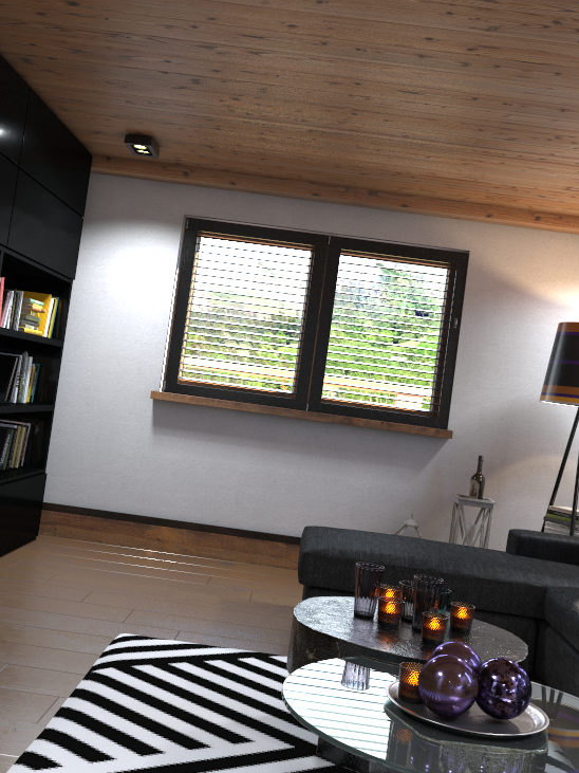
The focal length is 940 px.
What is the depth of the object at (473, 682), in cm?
230.0
